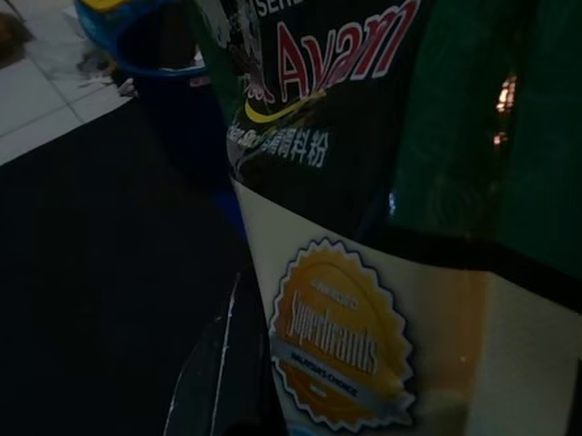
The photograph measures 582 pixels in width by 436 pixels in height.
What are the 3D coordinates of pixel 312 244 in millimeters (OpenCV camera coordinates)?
(3, 3, 62)

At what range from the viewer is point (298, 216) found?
0.064 metres

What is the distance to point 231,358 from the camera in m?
0.073

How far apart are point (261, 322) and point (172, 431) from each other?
0.018 meters

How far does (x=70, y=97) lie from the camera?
4.396ft

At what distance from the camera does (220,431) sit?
6.8cm

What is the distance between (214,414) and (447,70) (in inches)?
1.96

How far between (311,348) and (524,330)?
0.024 meters

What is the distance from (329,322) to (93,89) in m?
1.427

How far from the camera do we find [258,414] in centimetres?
6.9

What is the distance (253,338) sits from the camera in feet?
0.243

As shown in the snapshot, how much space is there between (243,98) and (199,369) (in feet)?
0.130

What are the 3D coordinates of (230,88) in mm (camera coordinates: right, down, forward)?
(-10, -21, 85)

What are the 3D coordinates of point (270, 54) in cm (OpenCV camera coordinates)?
(-0.3, -2.2, 7.2)

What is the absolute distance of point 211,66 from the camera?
0.290 feet

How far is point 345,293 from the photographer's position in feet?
0.200

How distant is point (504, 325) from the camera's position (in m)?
0.058

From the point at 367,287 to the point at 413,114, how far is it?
0.020 meters
